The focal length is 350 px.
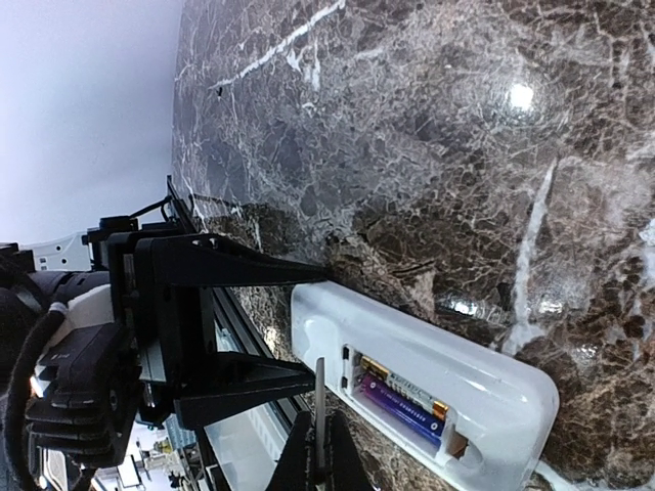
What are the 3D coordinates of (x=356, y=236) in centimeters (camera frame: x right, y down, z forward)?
(1.7, -0.4, 15.1)

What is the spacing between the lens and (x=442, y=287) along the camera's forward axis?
0.11 meters

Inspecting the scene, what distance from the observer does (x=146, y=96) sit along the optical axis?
0.54m

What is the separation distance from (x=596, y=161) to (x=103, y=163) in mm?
691

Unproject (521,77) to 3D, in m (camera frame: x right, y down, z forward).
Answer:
(0.056, -0.046, 0.077)

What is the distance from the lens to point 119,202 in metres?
0.61

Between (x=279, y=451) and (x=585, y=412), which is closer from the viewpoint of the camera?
(x=585, y=412)

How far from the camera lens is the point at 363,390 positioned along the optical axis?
0.13 m

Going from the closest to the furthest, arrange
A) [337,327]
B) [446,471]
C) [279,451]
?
1. [446,471]
2. [337,327]
3. [279,451]

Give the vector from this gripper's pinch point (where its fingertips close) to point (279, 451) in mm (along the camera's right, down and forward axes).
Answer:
(-33, 125, 172)

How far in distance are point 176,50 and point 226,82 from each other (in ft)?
1.16

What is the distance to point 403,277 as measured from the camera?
129mm

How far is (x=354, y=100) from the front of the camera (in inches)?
5.50

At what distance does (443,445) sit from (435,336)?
36 millimetres

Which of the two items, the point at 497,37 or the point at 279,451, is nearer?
the point at 497,37

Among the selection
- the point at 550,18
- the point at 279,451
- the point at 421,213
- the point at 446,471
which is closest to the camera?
the point at 550,18

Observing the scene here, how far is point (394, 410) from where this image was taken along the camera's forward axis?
0.376 feet

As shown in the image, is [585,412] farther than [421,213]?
No

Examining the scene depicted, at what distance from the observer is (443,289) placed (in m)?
0.11

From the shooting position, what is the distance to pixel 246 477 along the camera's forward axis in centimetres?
40.8

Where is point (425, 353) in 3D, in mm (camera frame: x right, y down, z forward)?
(32, 32, 99)

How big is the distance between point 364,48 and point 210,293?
16.5 centimetres

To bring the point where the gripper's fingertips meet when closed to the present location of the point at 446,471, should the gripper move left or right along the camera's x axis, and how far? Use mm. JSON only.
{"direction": "right", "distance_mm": 40}

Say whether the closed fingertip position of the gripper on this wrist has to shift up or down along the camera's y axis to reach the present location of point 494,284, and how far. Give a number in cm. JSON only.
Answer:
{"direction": "up", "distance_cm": 4.0}

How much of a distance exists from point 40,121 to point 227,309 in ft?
1.67

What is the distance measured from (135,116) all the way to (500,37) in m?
0.63

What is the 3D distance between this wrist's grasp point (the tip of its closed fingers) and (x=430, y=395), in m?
0.04
